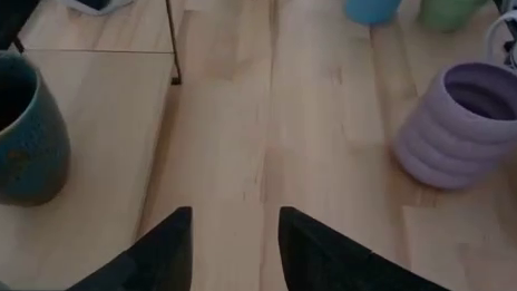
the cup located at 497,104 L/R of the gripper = Right.
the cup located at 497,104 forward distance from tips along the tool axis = 24 cm.
